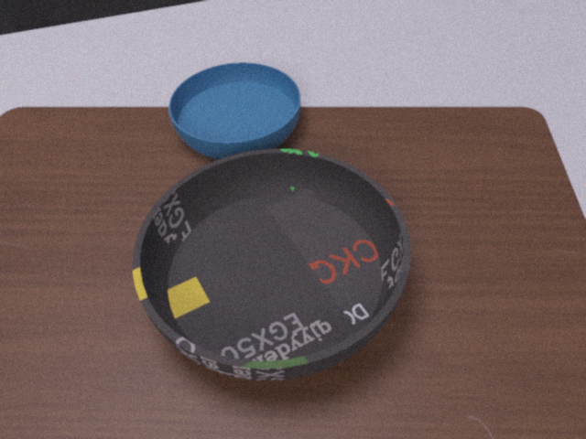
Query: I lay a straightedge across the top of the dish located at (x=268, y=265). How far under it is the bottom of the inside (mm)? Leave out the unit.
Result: 26
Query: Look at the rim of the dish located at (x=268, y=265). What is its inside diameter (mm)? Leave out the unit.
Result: 129
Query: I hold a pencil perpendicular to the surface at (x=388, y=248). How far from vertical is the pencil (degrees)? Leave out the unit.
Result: 64
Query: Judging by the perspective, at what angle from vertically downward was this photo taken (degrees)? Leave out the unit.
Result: 41
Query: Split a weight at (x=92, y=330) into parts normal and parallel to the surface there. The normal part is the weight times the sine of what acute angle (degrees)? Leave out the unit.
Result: 90
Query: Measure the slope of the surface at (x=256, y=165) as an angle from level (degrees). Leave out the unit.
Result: 83
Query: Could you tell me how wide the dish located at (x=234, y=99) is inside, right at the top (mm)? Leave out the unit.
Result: 86
